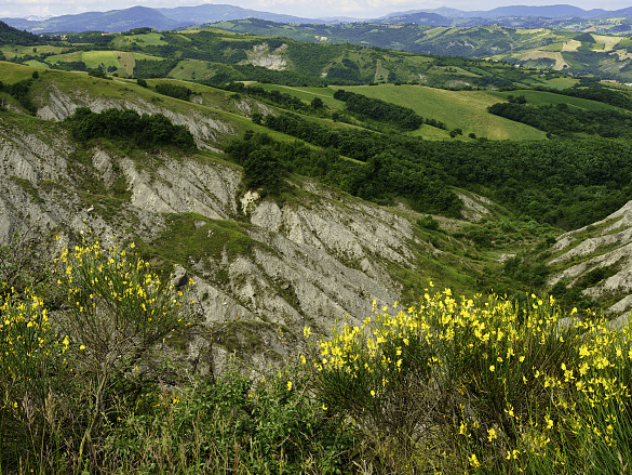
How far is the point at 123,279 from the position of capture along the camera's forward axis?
15.5 meters

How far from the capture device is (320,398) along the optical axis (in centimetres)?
1265

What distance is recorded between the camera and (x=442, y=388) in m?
12.5

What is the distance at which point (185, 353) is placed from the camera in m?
30.5

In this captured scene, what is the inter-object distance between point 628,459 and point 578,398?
5.79 ft

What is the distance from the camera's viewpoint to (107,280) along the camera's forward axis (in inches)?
604

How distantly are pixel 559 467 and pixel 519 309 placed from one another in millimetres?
5800

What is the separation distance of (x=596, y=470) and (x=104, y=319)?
14.6 m

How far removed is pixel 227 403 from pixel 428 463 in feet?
18.8

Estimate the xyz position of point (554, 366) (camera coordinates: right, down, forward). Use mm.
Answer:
(6612, 3555, 12139)

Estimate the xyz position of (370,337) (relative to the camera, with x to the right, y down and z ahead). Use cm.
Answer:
(164, 301, 1331)

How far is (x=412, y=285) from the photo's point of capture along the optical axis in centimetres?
6948

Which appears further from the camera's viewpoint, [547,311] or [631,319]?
[547,311]

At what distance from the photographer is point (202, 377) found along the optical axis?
14.0 meters

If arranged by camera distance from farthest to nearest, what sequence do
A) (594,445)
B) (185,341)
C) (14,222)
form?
(14,222) → (185,341) → (594,445)

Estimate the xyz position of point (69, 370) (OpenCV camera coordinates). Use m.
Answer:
(-7.87, 4.24, 14.15)

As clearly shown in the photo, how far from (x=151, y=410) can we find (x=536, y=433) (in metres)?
11.0

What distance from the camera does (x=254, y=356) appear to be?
3396cm

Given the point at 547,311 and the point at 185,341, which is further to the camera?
the point at 185,341

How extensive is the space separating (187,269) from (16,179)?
24315 millimetres

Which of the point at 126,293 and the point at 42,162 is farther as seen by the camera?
the point at 42,162

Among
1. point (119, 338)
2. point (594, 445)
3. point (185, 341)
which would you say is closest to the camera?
point (594, 445)

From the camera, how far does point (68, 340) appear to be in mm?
14142
